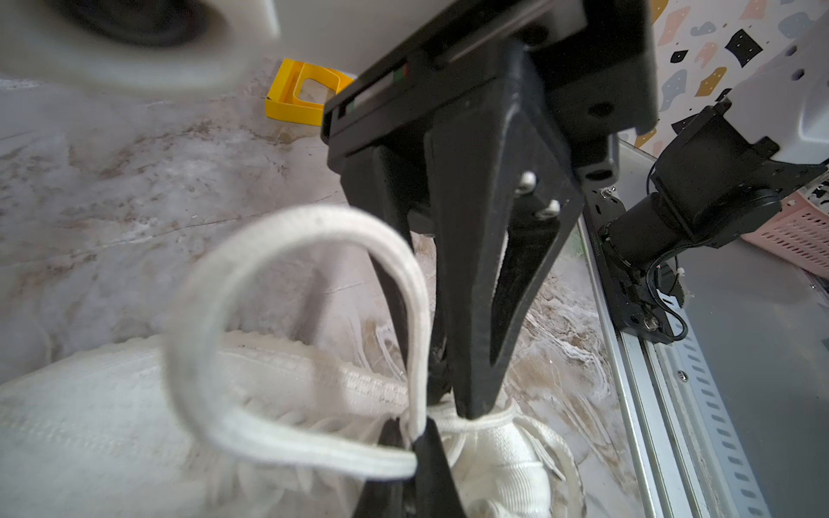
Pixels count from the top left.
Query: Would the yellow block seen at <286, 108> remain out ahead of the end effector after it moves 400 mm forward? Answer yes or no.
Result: No
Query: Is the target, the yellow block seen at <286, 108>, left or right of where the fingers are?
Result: Left, no doubt.
